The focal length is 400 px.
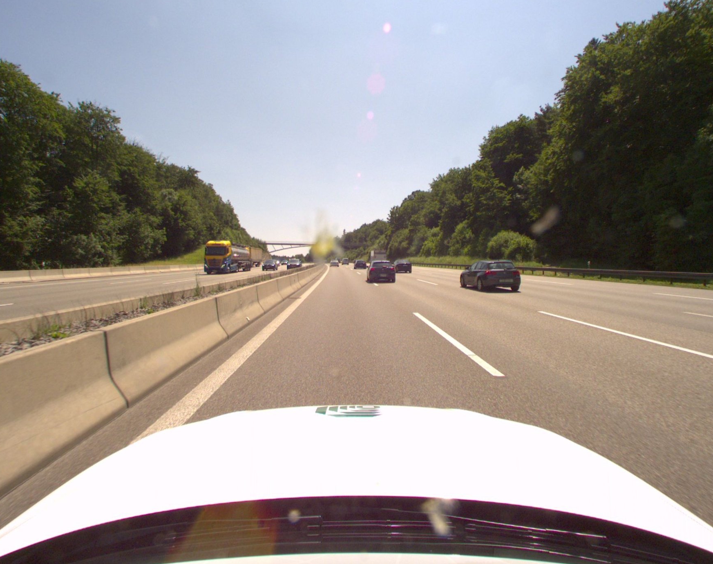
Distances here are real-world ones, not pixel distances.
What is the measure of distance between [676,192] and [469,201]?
4485 centimetres

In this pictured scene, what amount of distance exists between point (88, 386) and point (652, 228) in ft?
150

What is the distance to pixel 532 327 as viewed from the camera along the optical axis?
8879 mm

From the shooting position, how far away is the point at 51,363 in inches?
129

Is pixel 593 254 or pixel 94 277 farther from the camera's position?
pixel 593 254

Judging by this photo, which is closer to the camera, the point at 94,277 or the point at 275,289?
the point at 275,289

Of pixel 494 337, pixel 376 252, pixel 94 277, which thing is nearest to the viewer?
pixel 494 337

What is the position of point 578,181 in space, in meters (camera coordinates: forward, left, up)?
(46.16, -25.63, 11.50)

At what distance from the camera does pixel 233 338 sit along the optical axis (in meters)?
7.67

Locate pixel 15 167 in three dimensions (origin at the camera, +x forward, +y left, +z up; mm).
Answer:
(49458, 44813, 14731)

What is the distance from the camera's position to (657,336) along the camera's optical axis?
305 inches

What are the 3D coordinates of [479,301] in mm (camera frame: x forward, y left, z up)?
(14183, -4311, -639)

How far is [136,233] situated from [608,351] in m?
74.0

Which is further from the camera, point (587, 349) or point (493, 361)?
point (587, 349)

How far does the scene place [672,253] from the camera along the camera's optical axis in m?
32.9

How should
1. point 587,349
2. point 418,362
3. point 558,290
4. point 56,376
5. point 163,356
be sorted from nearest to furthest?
point 56,376
point 163,356
point 418,362
point 587,349
point 558,290

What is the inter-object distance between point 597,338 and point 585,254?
5233 centimetres

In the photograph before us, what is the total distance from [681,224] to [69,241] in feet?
220

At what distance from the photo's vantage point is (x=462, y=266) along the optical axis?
59219 mm

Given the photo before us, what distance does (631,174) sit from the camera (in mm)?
40376

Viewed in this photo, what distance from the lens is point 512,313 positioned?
1104 centimetres

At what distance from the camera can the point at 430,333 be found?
26.8 ft

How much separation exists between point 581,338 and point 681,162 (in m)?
37.5
